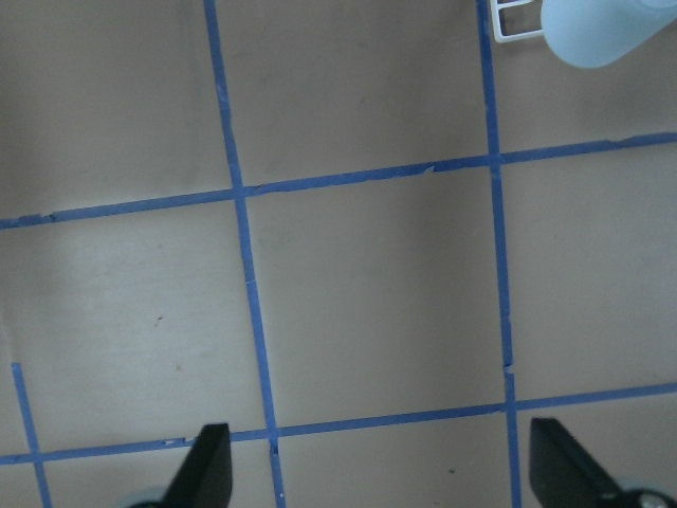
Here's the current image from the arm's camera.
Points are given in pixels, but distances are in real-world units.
<question>Please estimate how far pixel 308,283 lies from pixel 536,460.</question>
<answer>34.2 cm</answer>
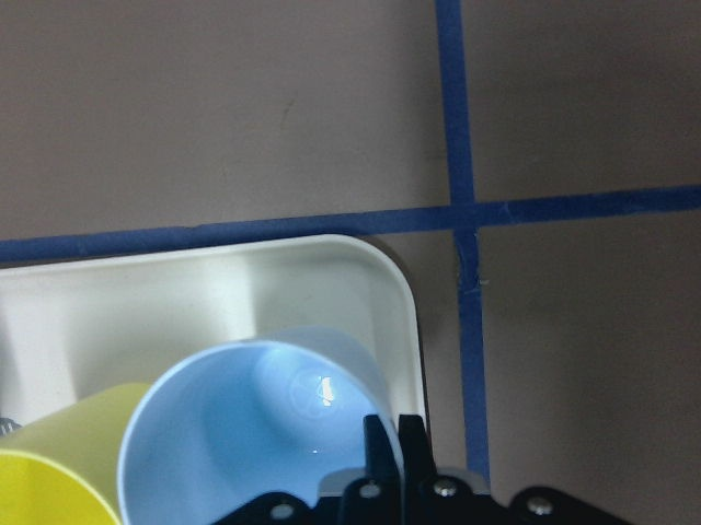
<question>Please estimate how far pixel 527,334 lies from pixel 82,80.</question>
<answer>21.9 cm</answer>
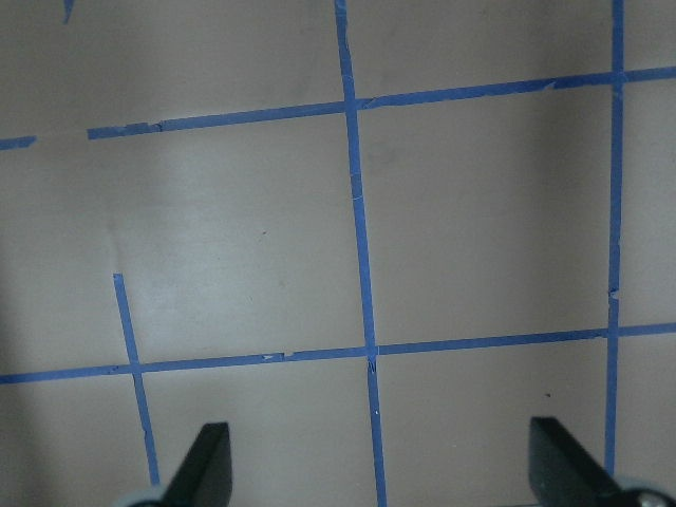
<question>Please estimate how far pixel 307,298 lies from pixel 74,481.</question>
<answer>34.3 cm</answer>
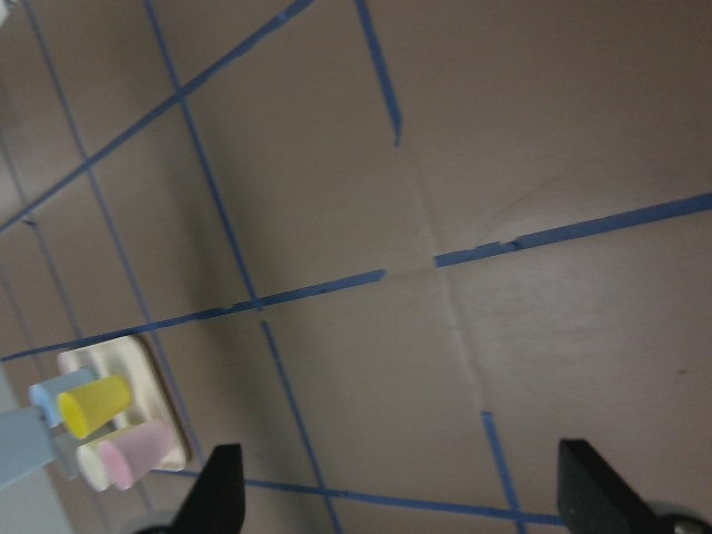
<question>Please estimate how far pixel 514,497 lies from pixel 692,208.</question>
<answer>28.5 cm</answer>
